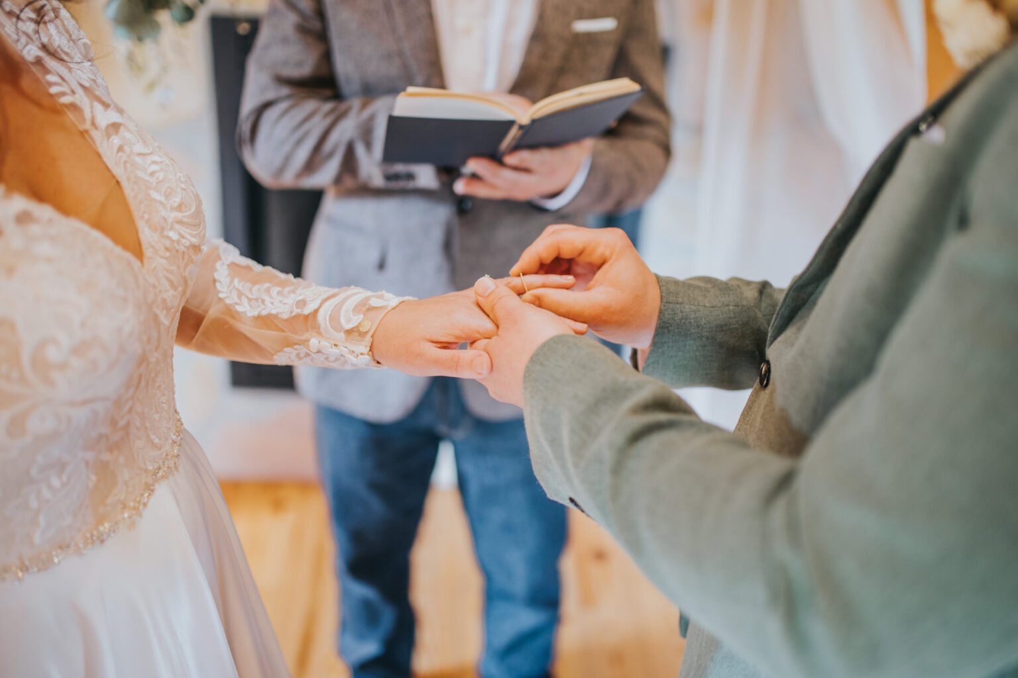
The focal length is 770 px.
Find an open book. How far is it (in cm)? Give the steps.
Pixel: (497, 122)
Edges: (385, 138), (635, 100)
Apparent span = sqrt((635 - 385)^2 + (138 - 100)^2) = 253 px
Actual span: about 25.5 cm
Depth = focal length * actual span / apparent span = 770 * 25.5 / 253 = 77.6 cm
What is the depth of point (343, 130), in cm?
86.0
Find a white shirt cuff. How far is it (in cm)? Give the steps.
Pixel: (567, 190)
Edges: (543, 208), (592, 159)
Apparent span = sqrt((592 - 543)^2 + (208 - 159)^2) = 69 px
Actual span: about 8.4 cm
Depth = focal length * actual span / apparent span = 770 * 8.4 / 69 = 93.7 cm
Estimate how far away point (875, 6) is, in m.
0.99
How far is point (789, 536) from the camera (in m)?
0.40
